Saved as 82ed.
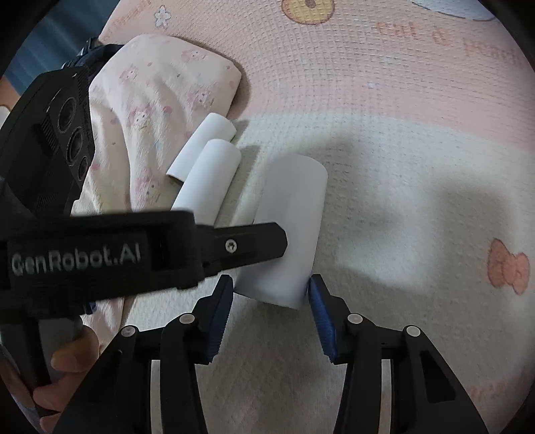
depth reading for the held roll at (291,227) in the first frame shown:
112 millimetres.
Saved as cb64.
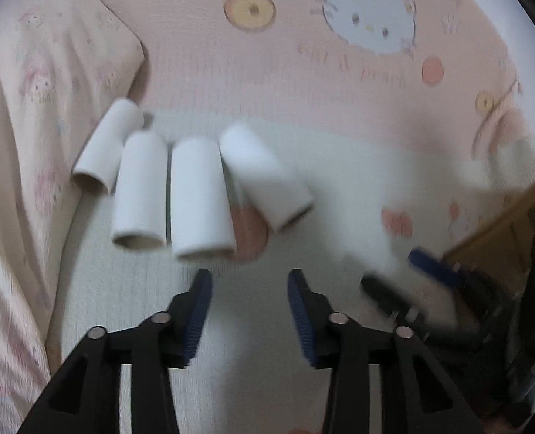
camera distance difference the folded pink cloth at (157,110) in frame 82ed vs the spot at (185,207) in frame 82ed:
45 millimetres.
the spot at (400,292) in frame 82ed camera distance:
100 millimetres.
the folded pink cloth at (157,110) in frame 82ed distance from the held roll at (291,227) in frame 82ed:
232 millimetres.
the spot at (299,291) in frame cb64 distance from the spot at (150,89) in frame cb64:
315 millimetres.
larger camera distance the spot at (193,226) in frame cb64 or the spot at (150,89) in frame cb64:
The spot at (150,89) in frame cb64.
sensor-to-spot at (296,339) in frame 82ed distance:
116 millimetres.
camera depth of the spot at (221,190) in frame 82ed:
178 millimetres.
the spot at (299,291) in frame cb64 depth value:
98 millimetres.
